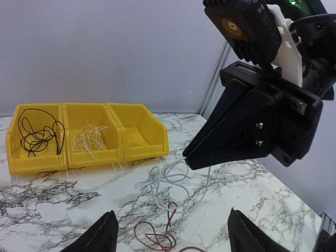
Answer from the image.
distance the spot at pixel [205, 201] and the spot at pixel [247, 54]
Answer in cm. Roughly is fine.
34
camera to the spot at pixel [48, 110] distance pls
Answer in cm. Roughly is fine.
36
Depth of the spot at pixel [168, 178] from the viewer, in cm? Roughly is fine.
40
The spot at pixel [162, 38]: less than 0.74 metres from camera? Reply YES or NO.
YES
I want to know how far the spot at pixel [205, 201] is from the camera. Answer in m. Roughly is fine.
0.37
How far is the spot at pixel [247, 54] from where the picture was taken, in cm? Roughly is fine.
11
